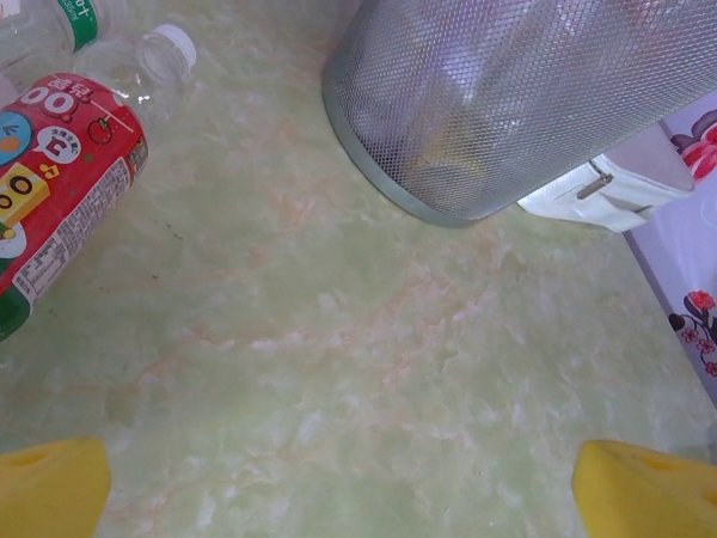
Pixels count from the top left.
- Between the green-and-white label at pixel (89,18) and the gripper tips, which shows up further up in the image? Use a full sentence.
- The green-and-white label at pixel (89,18) is further up in the image.
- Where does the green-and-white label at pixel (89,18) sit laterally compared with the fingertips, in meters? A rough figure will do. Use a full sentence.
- The off-center distance of the green-and-white label at pixel (89,18) from the gripper centerline is 0.14 meters left.
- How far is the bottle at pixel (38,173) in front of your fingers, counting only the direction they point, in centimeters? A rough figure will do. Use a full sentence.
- The along-axis distance from the fingertips to the bottle at pixel (38,173) works out to 11 centimeters.
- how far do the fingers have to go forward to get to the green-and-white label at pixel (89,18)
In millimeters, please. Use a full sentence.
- For the fingertips to be even with the green-and-white label at pixel (89,18), the arm must advance 222 millimeters.
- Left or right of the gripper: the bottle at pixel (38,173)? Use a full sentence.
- Relative to the end effector, the bottle at pixel (38,173) falls on the left.
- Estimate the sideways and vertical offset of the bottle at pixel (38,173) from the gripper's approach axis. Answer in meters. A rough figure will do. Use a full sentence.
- In the gripper's frame, pointing the fingers straight at the bottle at pixel (38,173) calls for a shift of 0.12 meters left and 0.02 meters up.
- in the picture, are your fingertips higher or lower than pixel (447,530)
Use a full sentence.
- In the picture, the fingertips appear higher than pixel (447,530).
